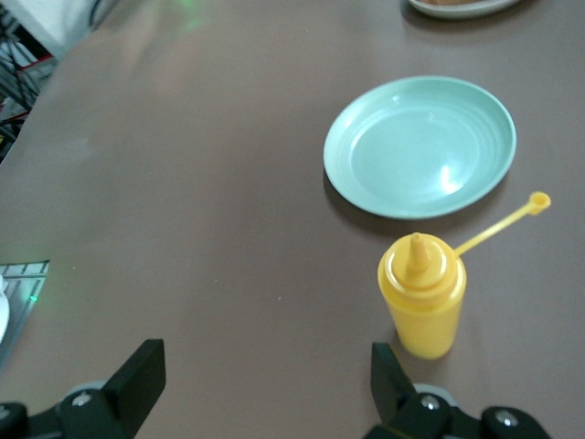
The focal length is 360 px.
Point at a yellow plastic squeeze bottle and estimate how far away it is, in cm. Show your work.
Location: (421, 272)
Opposite edges: (389, 309), (466, 279)
Apparent span = √((466 − 389)² + (309 − 279)²) = 83 px
Actual span ≈ 4.5 cm
Depth = focal length × actual span ÷ apparent span = 360 × 4.5 ÷ 83 = 19.5 cm
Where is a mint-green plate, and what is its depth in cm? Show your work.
Location: (421, 145)
Opposite edges: (324, 147), (515, 147)
Apparent span = 515 − 324 = 191 px
Actual span ≈ 19.7 cm
Depth = focal length × actual span ÷ apparent span = 360 × 19.7 ÷ 191 = 37.1 cm
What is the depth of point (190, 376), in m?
0.35
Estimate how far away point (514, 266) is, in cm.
31.1
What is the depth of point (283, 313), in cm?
35.8
